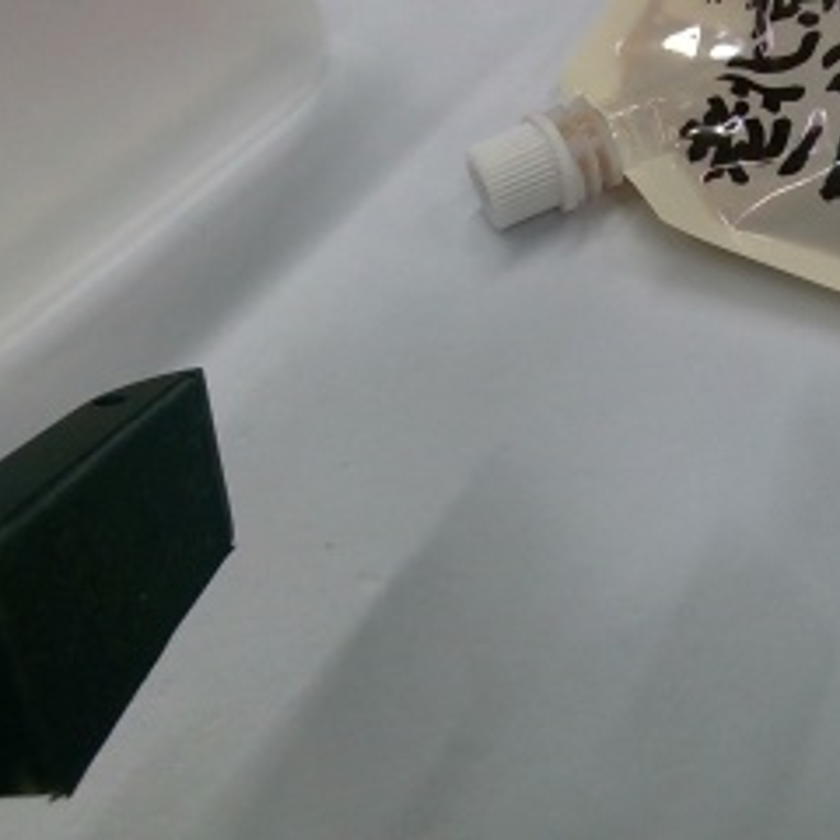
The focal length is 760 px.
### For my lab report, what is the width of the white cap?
17 millimetres

